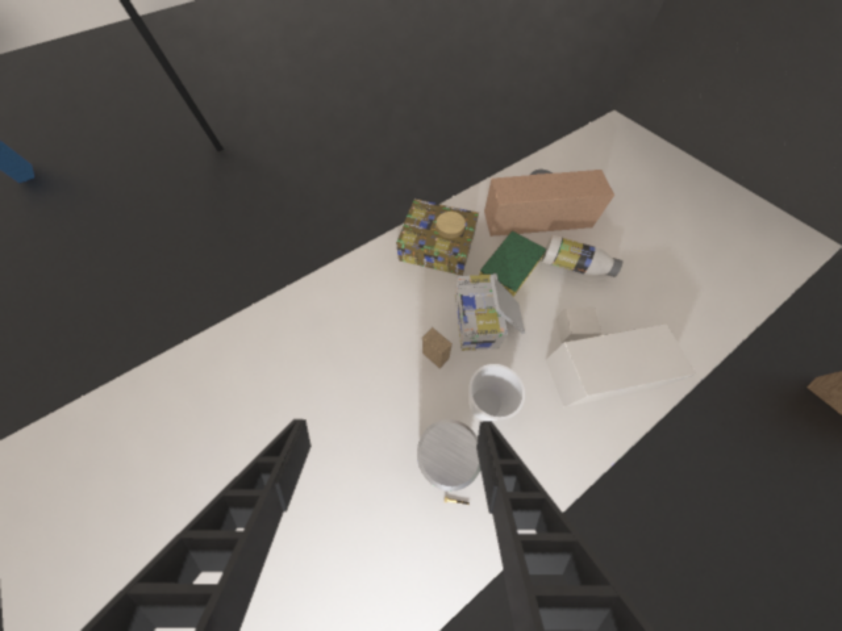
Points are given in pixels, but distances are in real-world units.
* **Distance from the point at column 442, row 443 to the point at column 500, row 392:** 0.154 m
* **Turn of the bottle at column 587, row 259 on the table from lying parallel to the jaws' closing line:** 21 deg
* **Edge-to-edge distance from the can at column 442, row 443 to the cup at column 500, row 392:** 0.028 m
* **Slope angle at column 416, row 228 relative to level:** 0 deg
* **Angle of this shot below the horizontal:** 63 deg
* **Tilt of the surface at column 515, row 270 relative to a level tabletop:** 0 deg
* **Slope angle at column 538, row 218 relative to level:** 90 deg
